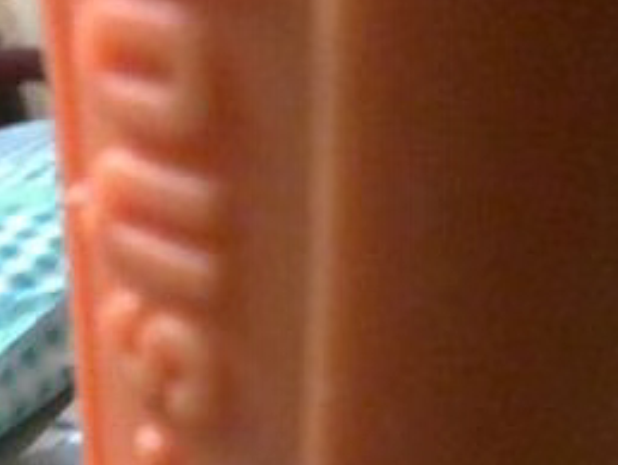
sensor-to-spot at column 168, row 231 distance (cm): 5.4
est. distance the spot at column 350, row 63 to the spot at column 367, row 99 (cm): 0.2
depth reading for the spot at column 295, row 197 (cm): 4.9
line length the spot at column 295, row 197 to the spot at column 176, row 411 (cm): 1.7
